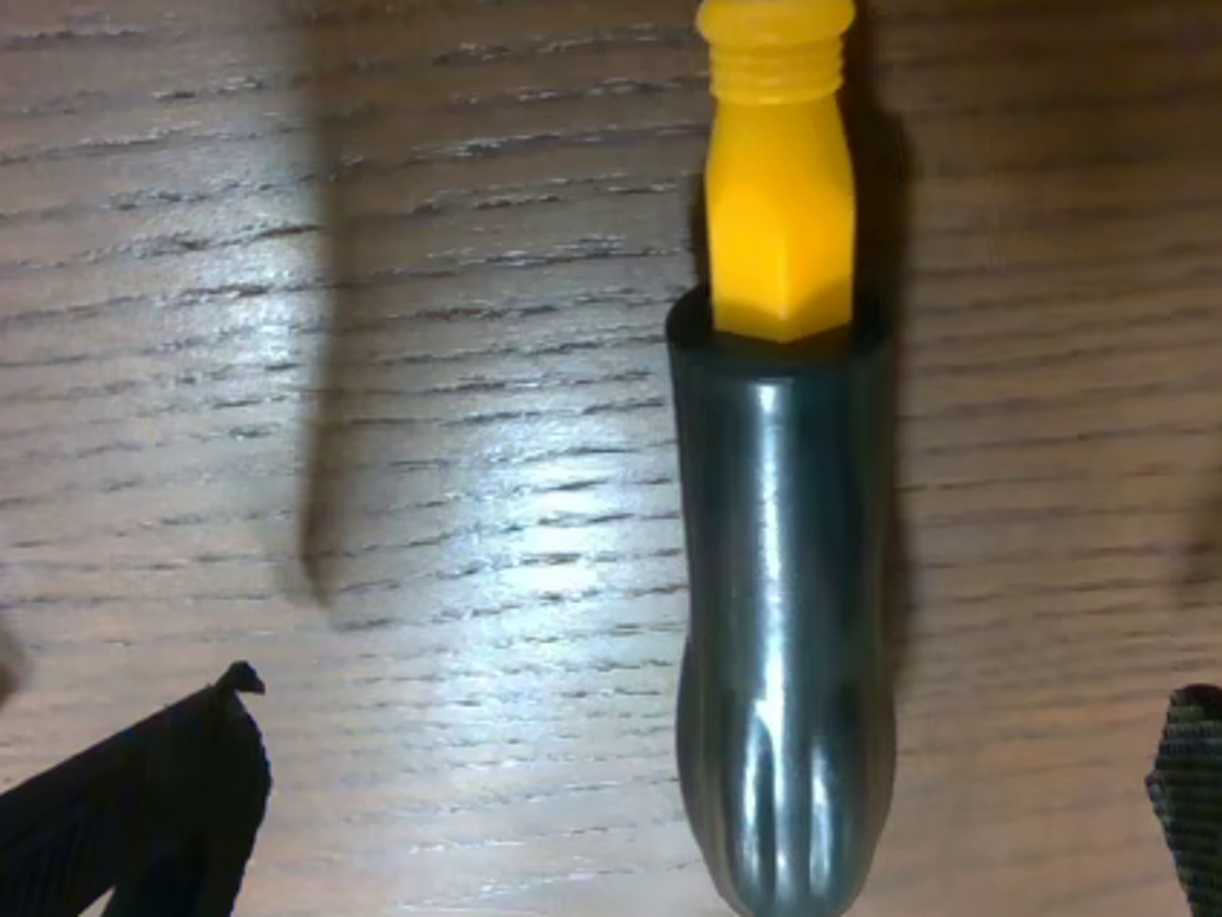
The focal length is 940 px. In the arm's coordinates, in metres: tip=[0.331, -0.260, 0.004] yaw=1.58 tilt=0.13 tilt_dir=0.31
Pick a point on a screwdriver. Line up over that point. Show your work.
Screwdriver: pixel (779, 569)
Going straight down, the gripper lands at: (698, 763)
Offset right in the picture ≈ 0.006 m
Offset up in the picture ≈ 0.027 m
Picture right, in the arm's axes = (cos(yaw), sin(yaw)) = (cos(1.58), sin(1.58)) = (-0.009, 1.000)
Picture up, in the arm's axes = (-sin(yaw), cos(yaw)) = (-1.000, -0.009)
Move = offset right · picture right + offset up · picture up = 0.006 · (-0.009, 1.000) + 0.027 · (-1.000, -0.009) = (-0.027, 0.006) m
Target = tip + move = (0.331, -0.260) + (-0.027, 0.006) = (0.304, -0.254) m
Length of the move = √((-0.027)² + 0.006²) = 0.028 m
Lined up before the move (within 0.02 m)? 0.028 ≥ 0.02, so no
